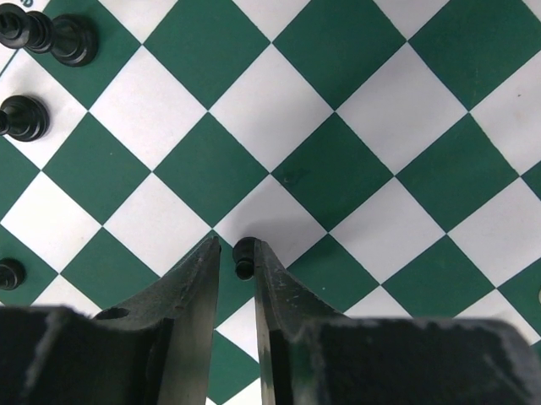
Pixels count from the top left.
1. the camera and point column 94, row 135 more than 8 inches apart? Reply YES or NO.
NO
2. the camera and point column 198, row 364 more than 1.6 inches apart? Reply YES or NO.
YES
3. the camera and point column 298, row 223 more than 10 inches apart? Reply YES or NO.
NO
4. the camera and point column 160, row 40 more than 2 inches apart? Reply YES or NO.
YES
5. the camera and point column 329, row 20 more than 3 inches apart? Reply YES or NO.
YES
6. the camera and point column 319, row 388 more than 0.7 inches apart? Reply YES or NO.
YES
